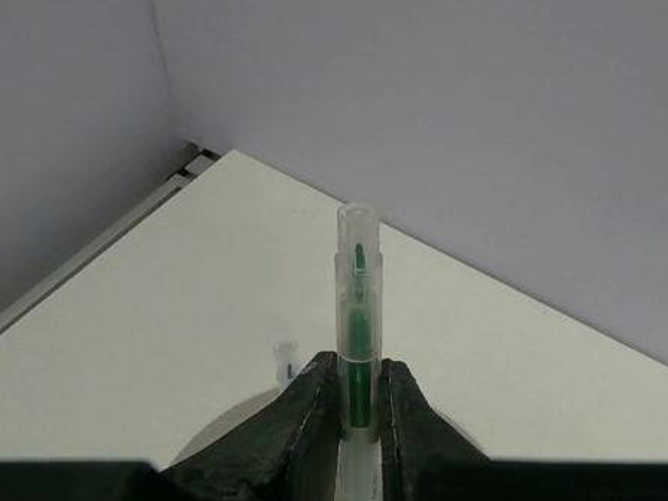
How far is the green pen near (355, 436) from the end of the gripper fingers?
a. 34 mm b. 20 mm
b
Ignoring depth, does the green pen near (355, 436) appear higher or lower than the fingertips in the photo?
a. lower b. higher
a
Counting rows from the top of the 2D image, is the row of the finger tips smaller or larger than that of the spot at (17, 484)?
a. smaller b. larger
a
